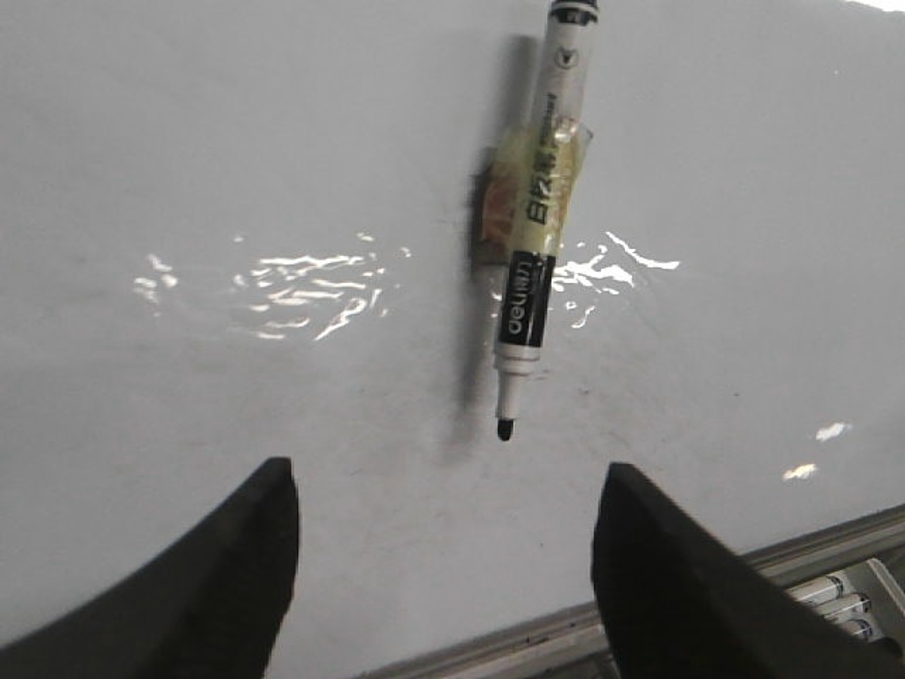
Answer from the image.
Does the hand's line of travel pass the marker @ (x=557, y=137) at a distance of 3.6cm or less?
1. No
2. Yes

1

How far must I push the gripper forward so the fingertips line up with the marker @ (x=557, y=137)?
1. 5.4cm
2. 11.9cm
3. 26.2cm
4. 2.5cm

2

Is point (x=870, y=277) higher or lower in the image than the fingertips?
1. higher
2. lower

1

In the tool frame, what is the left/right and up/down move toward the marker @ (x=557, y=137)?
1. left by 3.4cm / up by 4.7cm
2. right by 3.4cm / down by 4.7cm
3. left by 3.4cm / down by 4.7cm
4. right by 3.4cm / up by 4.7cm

4

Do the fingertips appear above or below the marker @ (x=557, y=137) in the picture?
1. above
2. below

2

